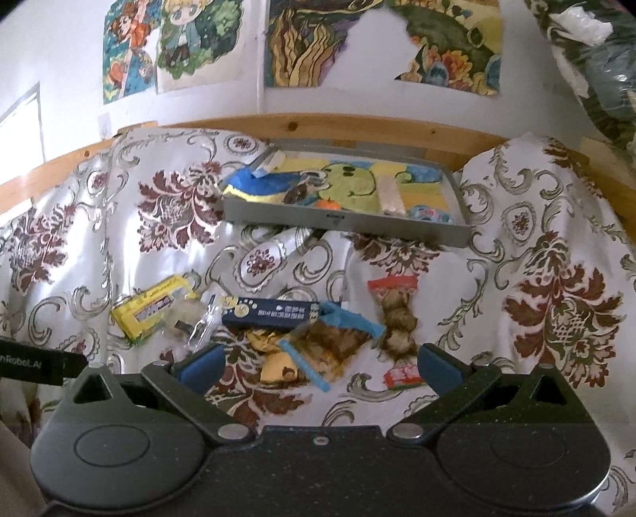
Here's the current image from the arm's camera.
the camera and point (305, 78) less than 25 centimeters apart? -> no
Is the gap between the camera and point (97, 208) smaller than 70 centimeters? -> yes
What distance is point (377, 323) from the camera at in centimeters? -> Its depth is about 33.2 centimeters.
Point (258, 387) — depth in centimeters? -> Roughly 26.8 centimeters.
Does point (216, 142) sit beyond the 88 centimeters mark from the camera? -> no
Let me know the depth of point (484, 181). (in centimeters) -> Estimated at 42.3 centimeters.
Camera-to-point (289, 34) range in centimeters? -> The camera is 50.3 centimeters from point (289, 34).
